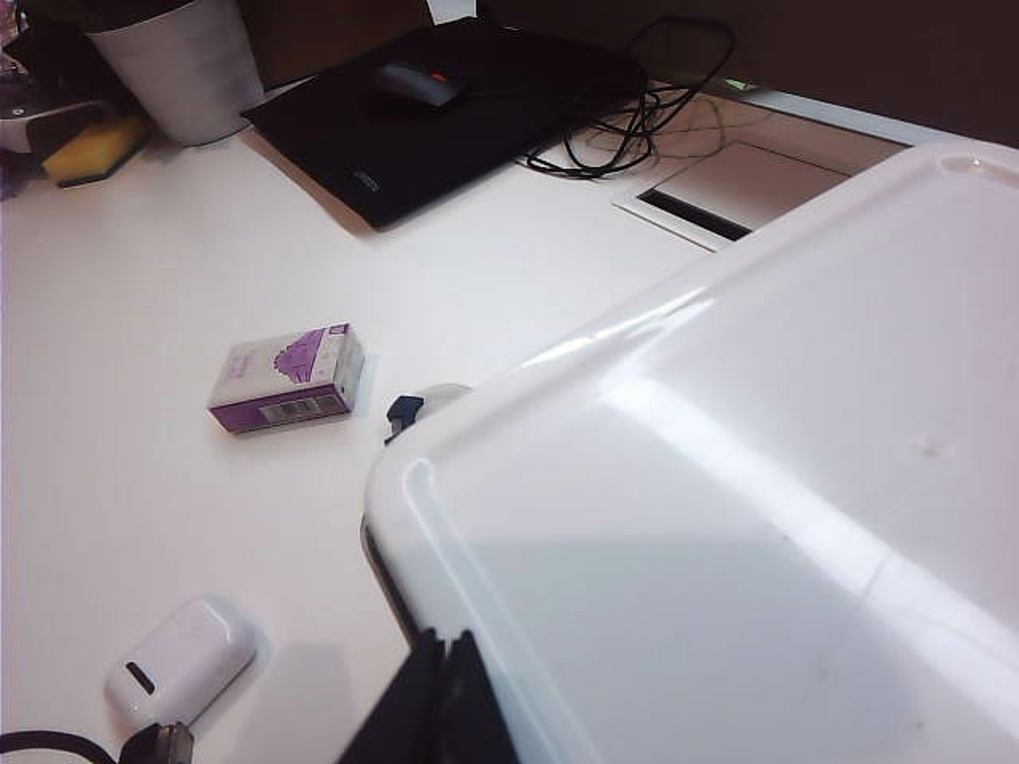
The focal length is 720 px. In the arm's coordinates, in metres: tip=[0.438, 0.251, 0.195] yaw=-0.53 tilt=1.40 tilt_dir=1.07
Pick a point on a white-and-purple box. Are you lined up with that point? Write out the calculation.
White-and-purple box: pixel (285, 379)
Going straight down, the gripper lands: below the picture
Gap right in the picture ~ -0.154 m
Gap up in the picture ~ 0.251 m
Picture right, in the arm's axes = (cos(yaw), sin(yaw)) = (cos(-0.53), sin(-0.53)) = (0.863, -0.506)
Picture up, in the arm's axes = (-sin(yaw), cos(yaw)) = (0.506, 0.863)
Move = gap right * picture right + gap up * picture up = -0.154 * (0.863, -0.506) + 0.251 * (0.506, 0.863) = (-0.006, 0.295) m
New position = tip + move = (0.438, 0.251) + (-0.006, 0.295) = (0.432, 0.546) m
Length of the move = sqrt((-0.006)**2 + 0.295**2) = 0.295 m
Lined up (within 0.02 m)? 0.295 >= 0.02, so no
